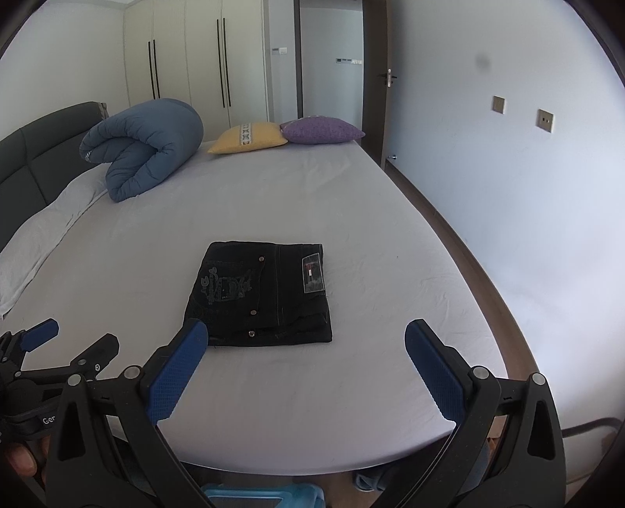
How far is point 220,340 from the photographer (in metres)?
0.325

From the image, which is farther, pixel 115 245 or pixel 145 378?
pixel 115 245

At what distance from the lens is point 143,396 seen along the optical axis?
6.2cm

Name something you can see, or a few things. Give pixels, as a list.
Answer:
- blue box (262,496)

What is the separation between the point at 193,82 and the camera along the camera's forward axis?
5.581 feet

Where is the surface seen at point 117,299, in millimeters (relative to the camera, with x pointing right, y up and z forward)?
(-419, -83, 400)

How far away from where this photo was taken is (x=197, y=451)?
0.680 feet

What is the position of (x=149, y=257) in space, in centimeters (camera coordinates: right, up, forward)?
(-39.5, 0.9, 50.1)

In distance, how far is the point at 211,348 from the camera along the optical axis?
32.4cm

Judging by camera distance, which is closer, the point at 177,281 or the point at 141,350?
the point at 141,350

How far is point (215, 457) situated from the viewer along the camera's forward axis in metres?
0.205

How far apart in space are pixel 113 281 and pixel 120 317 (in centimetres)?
13.6

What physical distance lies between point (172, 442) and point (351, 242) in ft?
1.596

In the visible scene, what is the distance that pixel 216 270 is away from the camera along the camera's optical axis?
0.412 metres

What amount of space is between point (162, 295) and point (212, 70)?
2.399 m

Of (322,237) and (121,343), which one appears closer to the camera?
(121,343)

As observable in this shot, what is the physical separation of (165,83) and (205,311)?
8.703 ft

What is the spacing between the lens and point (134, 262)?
49.2 cm
